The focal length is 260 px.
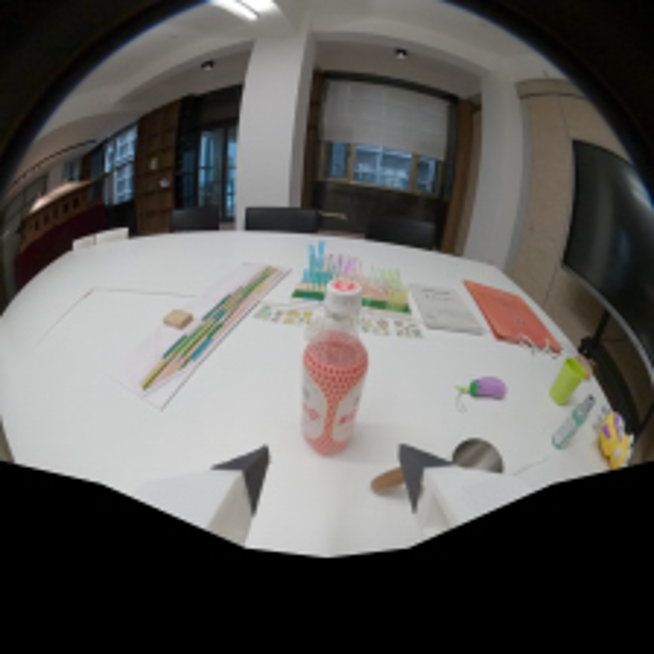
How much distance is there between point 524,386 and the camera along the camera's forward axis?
1.383ft

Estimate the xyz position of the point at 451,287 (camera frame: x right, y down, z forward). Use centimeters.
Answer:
(43.9, -14.6, 82.3)

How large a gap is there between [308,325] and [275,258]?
0.458m

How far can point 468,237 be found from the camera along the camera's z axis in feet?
9.713

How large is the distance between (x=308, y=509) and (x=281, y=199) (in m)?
2.747

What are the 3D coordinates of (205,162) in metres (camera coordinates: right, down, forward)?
(-2.641, -3.638, 4.181)

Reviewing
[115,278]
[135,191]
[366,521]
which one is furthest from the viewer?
[135,191]

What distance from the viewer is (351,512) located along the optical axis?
0.783 feet

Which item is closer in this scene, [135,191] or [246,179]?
[246,179]

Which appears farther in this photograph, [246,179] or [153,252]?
[246,179]

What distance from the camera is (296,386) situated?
404 mm

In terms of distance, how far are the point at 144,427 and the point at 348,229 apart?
496.8 centimetres

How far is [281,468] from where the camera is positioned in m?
0.282

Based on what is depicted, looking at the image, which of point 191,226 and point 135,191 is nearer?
point 191,226

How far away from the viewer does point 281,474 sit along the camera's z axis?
10.84 inches

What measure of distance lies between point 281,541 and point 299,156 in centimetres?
316.5

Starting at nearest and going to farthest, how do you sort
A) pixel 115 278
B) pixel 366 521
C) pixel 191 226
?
1. pixel 366 521
2. pixel 115 278
3. pixel 191 226

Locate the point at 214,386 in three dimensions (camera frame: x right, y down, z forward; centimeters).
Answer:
(-18.4, 9.5, 38.2)

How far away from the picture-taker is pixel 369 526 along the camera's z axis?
222 mm

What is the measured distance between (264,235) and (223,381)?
98.6 cm

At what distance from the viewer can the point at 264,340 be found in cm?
49.8

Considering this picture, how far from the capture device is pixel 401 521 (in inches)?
8.90

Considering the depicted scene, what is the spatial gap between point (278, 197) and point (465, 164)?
3.316 meters
